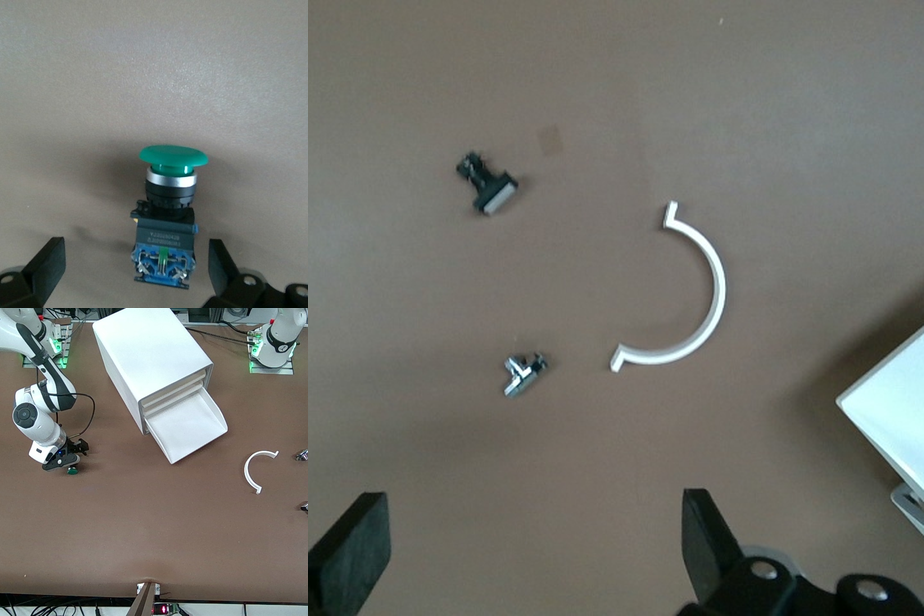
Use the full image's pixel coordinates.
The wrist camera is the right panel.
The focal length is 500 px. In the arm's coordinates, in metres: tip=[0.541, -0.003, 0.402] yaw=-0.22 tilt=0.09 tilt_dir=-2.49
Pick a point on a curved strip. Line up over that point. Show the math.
Curved strip: at (721, 292)
Spot straight below the gripper: (582, 310)
Gap right in the image ≈ 0.150 m
Gap up in the image ≈ 0.019 m
Image right, in the arm's axes = (cos(yaw), sin(yaw)) = (cos(-0.22), sin(-0.22)) = (0.976, -0.218)
Image up, in the arm's axes = (-sin(yaw), cos(yaw)) = (0.218, 0.976)
Move = gap right × image right + gap up × image up = 0.150 × (0.976, -0.218) + 0.019 × (0.218, 0.976) = (0.151, -0.014) m
Target = tip + move = (0.541, -0.003) + (0.151, -0.014) = (0.692, -0.017) m
Distance to move = √(0.151² + (-0.014)²) = 0.152 m
Lined up before moving (within 0.02 m)? 0.152 ≥ 0.02, so no
